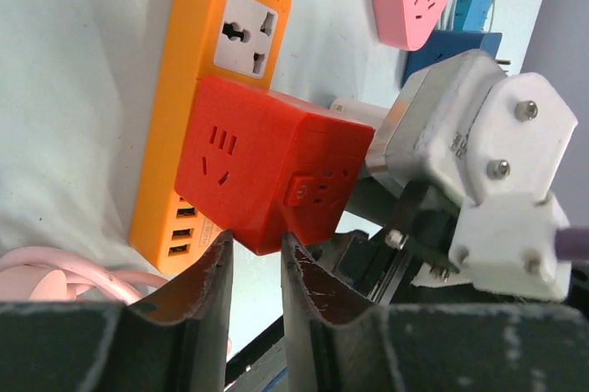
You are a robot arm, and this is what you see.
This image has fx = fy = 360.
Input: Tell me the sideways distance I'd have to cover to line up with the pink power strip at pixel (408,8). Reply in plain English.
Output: It comes to 108 mm right.
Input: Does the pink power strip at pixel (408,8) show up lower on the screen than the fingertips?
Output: No.
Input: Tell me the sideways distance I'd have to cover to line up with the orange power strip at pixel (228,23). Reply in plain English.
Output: It comes to 13 mm left.
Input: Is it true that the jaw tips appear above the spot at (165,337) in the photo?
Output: Yes.
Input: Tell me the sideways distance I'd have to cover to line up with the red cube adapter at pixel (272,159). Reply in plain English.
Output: It comes to 6 mm right.
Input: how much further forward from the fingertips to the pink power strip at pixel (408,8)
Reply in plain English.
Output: Estimated 186 mm.
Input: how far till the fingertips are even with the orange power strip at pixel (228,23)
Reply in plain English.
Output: 81 mm.
